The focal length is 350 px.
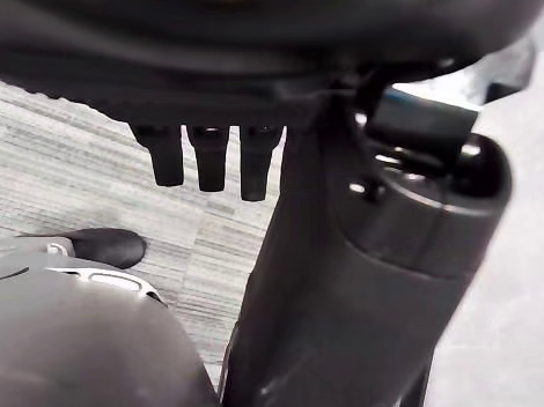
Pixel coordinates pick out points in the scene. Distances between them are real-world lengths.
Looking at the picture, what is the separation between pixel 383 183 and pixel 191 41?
3.3cm

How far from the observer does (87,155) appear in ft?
1.86

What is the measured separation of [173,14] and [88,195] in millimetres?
598

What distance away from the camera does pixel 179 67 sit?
49mm

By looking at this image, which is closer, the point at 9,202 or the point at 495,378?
the point at 9,202

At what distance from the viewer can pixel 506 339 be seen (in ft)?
2.32

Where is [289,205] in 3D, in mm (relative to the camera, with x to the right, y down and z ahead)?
(4, 0, 67)

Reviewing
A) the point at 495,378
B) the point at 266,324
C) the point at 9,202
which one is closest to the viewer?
the point at 266,324

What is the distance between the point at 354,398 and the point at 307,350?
1.2 centimetres

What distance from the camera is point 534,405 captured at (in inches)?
25.12

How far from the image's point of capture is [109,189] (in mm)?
578

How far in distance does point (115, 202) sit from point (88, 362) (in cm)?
54.3

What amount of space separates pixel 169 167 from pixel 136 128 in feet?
0.18

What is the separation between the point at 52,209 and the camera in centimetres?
54.3

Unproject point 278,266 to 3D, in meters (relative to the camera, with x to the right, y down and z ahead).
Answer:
(0.001, 0.012, 0.066)

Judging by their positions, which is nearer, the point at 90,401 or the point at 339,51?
the point at 339,51

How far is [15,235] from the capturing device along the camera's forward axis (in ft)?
1.72

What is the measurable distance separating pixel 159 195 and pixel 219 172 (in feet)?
1.56

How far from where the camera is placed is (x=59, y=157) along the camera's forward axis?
552 mm

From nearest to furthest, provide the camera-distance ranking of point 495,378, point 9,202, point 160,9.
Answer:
1. point 160,9
2. point 9,202
3. point 495,378

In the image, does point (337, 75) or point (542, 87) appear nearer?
point (337, 75)

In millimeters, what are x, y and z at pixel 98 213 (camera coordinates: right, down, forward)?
(-289, 16, 570)

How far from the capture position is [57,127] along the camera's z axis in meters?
0.55
